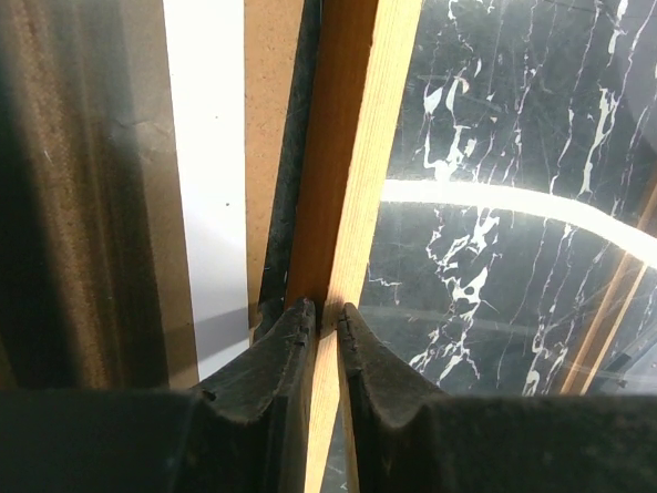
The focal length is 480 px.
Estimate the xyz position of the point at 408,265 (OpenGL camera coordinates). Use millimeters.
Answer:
(33, -8, -197)

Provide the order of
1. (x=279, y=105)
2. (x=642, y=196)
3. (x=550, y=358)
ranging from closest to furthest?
(x=279, y=105) < (x=642, y=196) < (x=550, y=358)

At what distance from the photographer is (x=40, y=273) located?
0.101 m

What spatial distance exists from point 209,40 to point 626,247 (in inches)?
15.35

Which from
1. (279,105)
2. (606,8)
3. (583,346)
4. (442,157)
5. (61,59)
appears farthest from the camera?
(583,346)

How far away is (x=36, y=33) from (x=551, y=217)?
253 mm

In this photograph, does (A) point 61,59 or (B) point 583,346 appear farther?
(B) point 583,346

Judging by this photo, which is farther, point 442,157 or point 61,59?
point 442,157

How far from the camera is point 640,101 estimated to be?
274 millimetres

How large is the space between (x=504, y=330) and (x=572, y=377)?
0.677 feet

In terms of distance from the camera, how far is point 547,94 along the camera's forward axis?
0.208 meters

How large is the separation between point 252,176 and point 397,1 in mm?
55

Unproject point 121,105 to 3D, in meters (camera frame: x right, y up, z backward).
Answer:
(-0.042, 0.028, -0.097)

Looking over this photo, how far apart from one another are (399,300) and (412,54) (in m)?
0.100

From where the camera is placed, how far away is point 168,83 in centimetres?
10.1

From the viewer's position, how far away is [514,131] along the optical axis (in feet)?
0.669

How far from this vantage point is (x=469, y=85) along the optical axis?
0.172 m

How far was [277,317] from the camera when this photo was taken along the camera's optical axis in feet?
0.507

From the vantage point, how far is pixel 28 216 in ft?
0.311

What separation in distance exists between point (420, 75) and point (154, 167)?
91mm

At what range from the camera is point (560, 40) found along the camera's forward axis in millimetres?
196

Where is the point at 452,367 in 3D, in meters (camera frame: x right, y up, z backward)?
(0.070, -0.068, -0.268)

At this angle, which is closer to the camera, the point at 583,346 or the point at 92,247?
the point at 92,247
